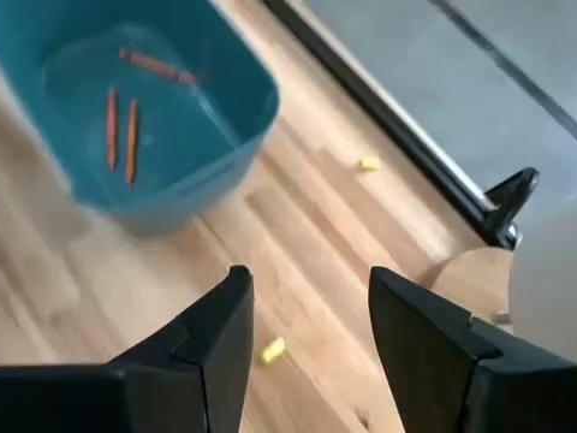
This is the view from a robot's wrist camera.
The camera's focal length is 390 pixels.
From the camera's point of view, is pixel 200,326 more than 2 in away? Yes
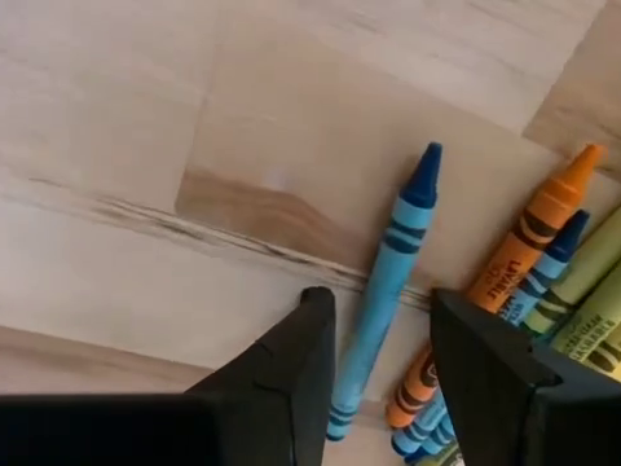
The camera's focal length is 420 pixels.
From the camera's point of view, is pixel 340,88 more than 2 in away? Yes
